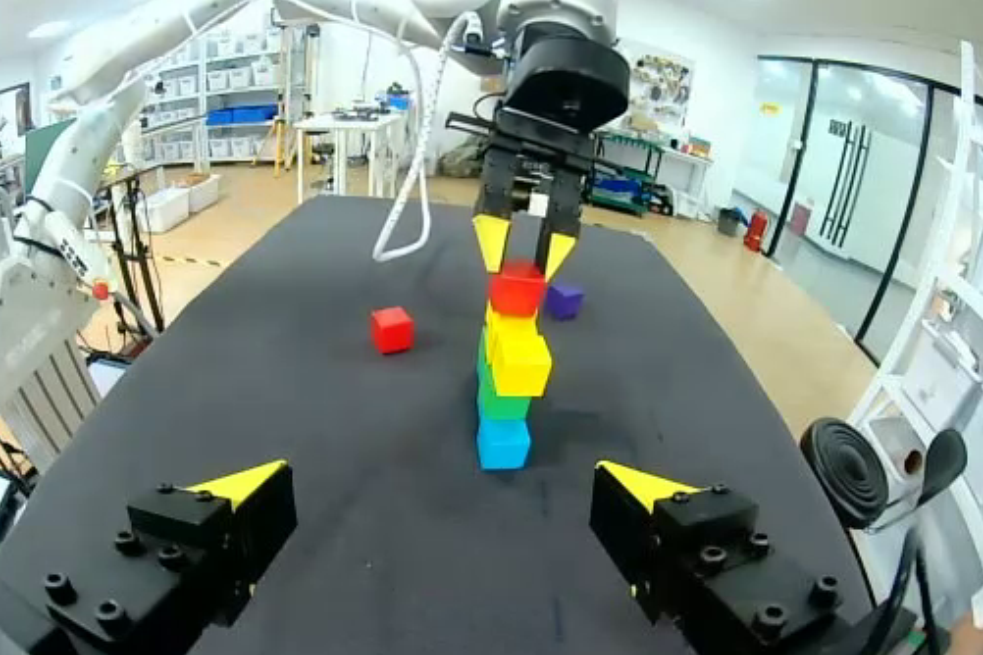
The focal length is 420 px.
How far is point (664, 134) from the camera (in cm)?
395.2
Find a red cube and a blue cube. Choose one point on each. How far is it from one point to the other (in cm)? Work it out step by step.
Red cube: pixel (517, 289), depth ≈ 27.6 cm
Blue cube: pixel (505, 440), depth ≈ 27.3 cm
Gap in the image plane ≈ 10.3 cm
Depth gap = 27.6 - 27.3 = 0.3 cm
Distance = √(gap in the image plane² + depth gap²) = √(10.3² + 0.3²) = 10.3 cm
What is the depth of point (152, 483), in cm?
22.0
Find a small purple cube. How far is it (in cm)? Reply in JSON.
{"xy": [566, 299], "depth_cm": 45.9}
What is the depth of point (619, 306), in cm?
51.0
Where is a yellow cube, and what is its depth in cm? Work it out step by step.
Location: (520, 365)
Edges: (521, 334), (521, 395)
Size in pixels = 395 - 334 = 61 px
Real size ≈ 3.9 cm
Depth = focal length · real size / size in pixels = 420 · 3.9 / 61 = 26.9 cm
